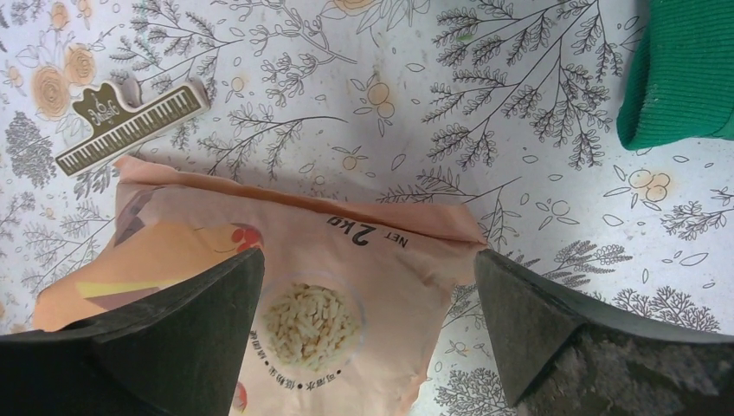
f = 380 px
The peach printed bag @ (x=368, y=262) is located 0.1 in from the end effector's fingertips.
